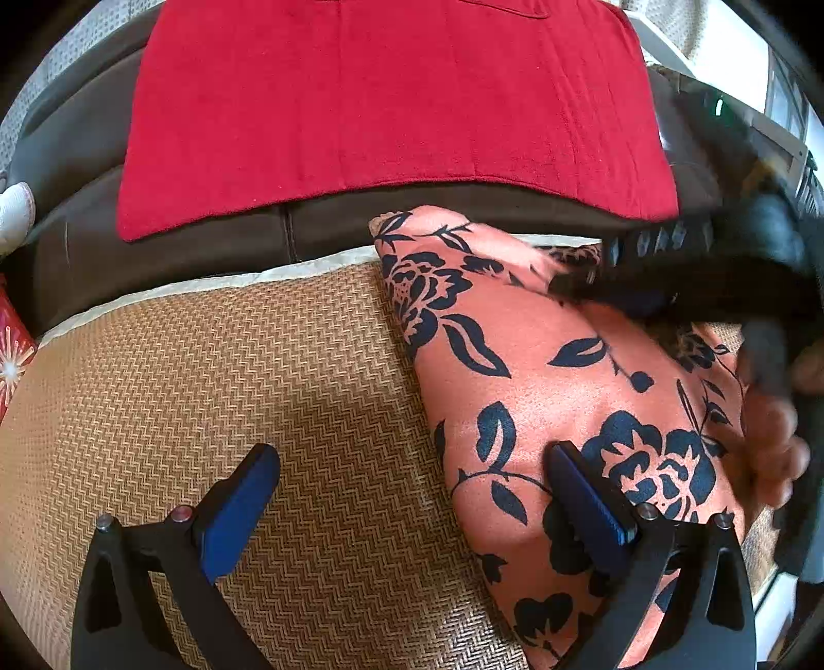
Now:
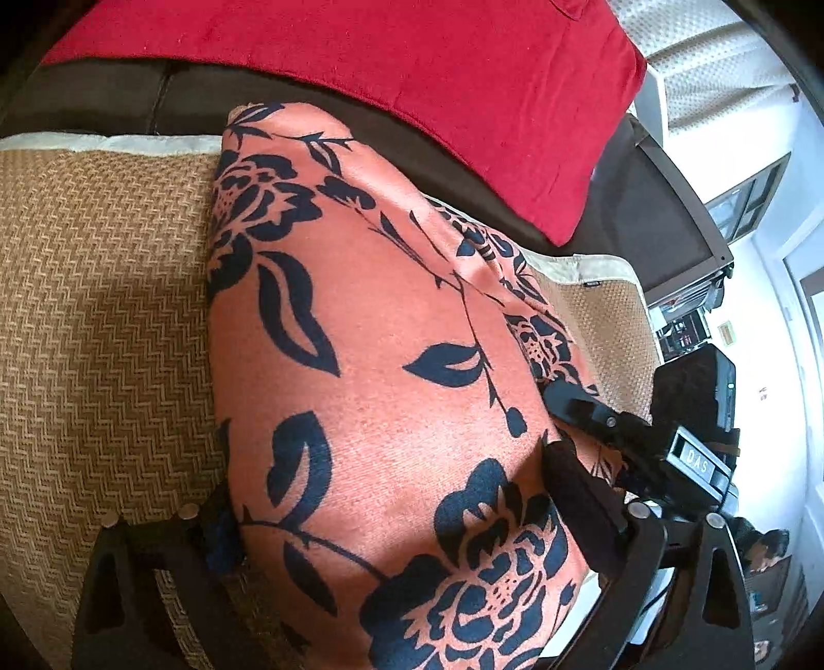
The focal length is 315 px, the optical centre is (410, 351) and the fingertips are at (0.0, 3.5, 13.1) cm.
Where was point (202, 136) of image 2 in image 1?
[342, 252]
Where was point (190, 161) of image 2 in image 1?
[345, 272]
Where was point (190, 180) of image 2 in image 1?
[352, 285]
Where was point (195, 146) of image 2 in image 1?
[342, 261]
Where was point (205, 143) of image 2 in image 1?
[348, 257]
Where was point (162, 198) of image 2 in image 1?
[337, 302]
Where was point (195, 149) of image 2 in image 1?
[343, 263]
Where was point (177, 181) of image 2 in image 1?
[342, 288]
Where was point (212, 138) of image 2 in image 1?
[352, 252]
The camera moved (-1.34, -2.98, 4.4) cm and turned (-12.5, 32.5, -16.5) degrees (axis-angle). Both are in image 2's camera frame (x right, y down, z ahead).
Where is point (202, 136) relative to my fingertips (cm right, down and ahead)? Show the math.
Same point in image 1: (342, 252)
Lens distortion: too large to triangulate
Depth ≈ 16.7 cm
Right of the camera ≈ -16.7 cm
Down from the camera ≈ -17.3 cm
From the fingertips = (right, down, depth) - fingertips = (-16.7, -17.3, 16.7) - (0.0, 3.5, 13.1) = (-16.7, -20.8, 3.6) cm
Between the fingers? no
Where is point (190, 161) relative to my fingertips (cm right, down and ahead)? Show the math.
Same point in image 1: (345, 272)
Lens distortion: too large to triangulate
Depth ≈ 15.3 cm
Right of the camera ≈ -15.7 cm
Down from the camera ≈ -13.6 cm
From the fingertips = (right, down, depth) - fingertips = (-15.7, -13.6, 15.3) - (0.0, 3.5, 13.1) = (-15.7, -17.1, 2.2) cm
Between the fingers? no
